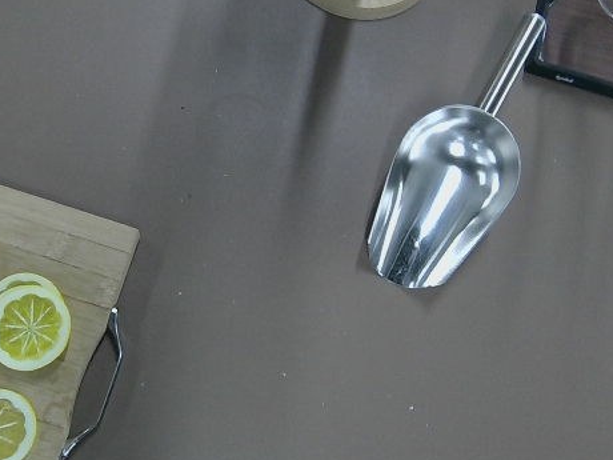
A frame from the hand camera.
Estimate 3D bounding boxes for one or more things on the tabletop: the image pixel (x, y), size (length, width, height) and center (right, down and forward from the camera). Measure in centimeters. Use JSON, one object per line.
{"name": "metal scoop", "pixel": [453, 172], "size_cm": [26.6, 9.5, 3.7], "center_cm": [13.4, -7.4, 52.3]}

